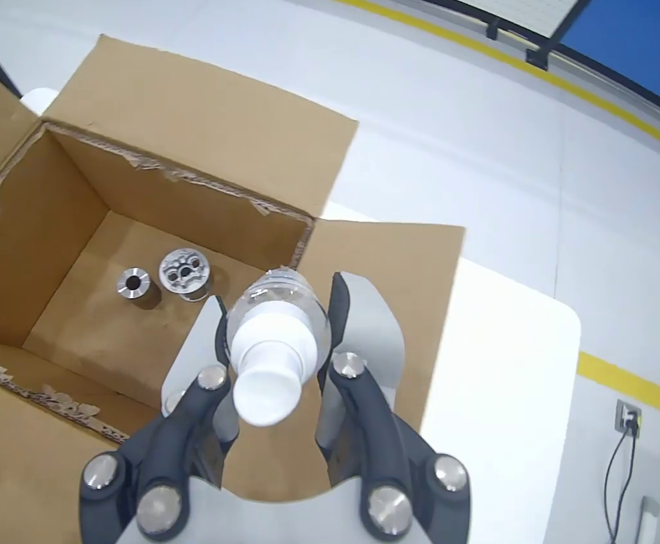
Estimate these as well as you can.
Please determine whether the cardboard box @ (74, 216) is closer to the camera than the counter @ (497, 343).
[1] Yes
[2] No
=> [1]
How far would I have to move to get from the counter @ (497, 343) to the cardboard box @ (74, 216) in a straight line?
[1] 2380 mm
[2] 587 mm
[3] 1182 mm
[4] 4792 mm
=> [2]
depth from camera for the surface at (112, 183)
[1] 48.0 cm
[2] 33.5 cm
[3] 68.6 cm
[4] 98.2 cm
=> [2]
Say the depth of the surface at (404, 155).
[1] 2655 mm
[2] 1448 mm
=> [2]
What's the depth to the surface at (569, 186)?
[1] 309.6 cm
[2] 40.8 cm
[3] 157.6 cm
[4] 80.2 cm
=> [3]
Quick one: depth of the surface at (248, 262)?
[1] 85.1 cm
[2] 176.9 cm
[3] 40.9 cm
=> [3]
